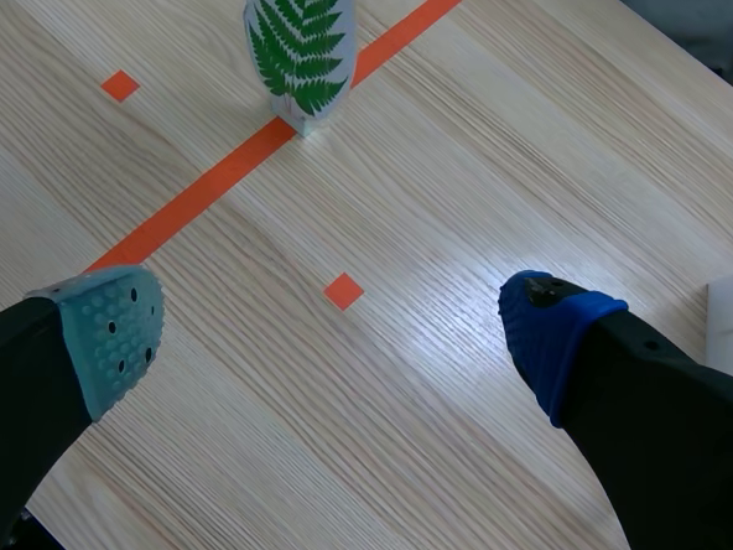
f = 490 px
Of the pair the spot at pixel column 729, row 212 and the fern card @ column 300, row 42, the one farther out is the spot at pixel column 729, row 212.
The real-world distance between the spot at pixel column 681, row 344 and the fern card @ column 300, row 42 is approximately 33.9 centimetres.
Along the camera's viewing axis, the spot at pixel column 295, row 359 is 30.7 centimetres out.
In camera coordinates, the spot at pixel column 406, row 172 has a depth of 36.0 centimetres.
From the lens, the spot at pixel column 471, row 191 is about 36.4 centimetres away.
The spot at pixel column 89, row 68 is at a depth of 34.8 centimetres.
